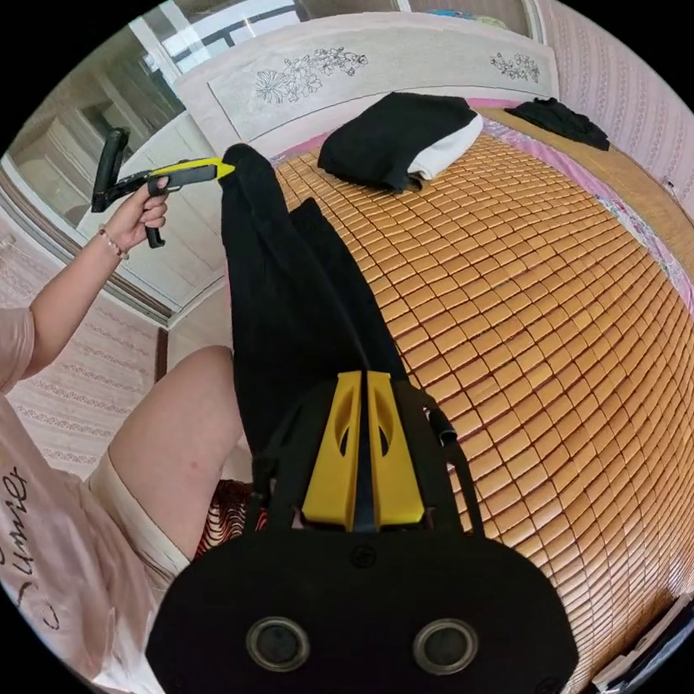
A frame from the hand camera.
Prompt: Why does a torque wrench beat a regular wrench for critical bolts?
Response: It lets you tighten to a set torque, so the bolt is neither too loose nor overtightened.

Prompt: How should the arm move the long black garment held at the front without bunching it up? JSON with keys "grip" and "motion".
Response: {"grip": "pinch the fabric firmly near an edge", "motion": "lift slowly and keep it lightly stretched"}

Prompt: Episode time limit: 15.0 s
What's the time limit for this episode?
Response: 15.0 s

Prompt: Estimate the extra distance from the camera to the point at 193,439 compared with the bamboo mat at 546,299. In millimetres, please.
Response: 39

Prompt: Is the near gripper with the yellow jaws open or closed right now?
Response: The near gripper's yellow jaws are closed, with black fabric pinched at the tips.

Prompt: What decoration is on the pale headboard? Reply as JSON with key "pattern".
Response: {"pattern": "floral line drawings"}

